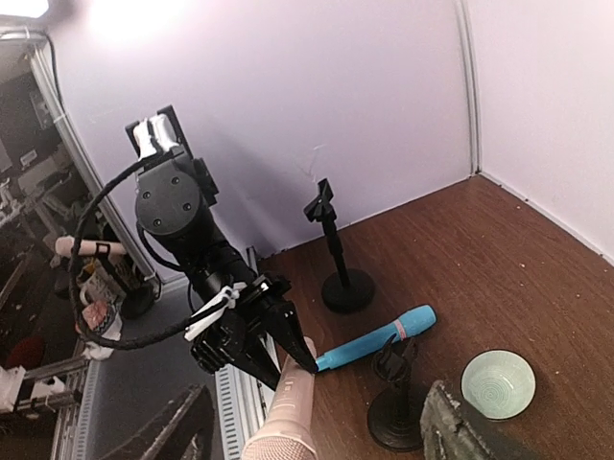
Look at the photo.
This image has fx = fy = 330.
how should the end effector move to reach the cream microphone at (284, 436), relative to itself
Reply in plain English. 1.9 centimetres left, 10.3 centimetres down and 4.5 centimetres forward to reach the cream microphone at (284, 436).
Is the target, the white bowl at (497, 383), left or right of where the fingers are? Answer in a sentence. For the white bowl at (497, 383), it's right.
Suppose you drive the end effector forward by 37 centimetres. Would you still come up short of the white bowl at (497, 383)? nope
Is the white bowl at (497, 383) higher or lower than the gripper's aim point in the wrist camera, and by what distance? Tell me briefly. Roughly 28.4 centimetres down.
